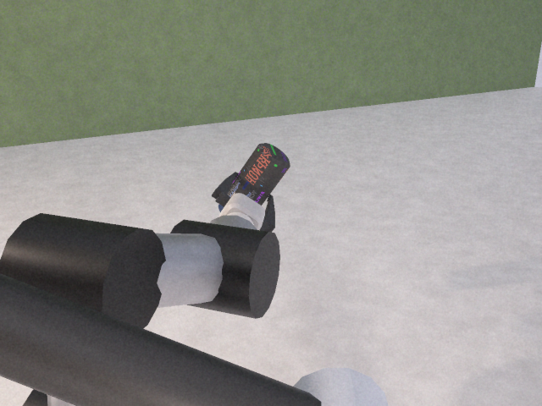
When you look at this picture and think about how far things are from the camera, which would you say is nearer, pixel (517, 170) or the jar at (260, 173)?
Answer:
The jar at (260, 173).
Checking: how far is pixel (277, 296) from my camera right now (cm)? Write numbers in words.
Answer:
One hundred nineteen centimetres.
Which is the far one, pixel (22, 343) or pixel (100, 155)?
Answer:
Pixel (100, 155).
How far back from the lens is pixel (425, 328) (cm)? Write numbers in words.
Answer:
One hundred seven centimetres.
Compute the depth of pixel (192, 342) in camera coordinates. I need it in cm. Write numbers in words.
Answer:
One hundred two centimetres.
